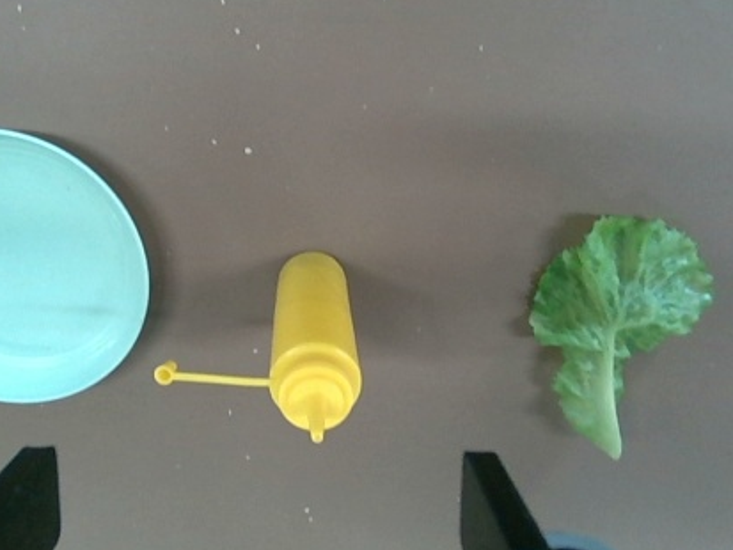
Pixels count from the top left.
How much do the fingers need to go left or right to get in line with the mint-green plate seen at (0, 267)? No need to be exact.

left 20 cm

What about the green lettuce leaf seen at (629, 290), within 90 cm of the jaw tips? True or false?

true

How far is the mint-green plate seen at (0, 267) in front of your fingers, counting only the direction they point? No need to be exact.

around 32 cm

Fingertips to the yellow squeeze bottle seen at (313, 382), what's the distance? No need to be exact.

around 18 cm

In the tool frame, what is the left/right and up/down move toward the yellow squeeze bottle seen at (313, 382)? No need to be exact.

right 1 cm, down 4 cm

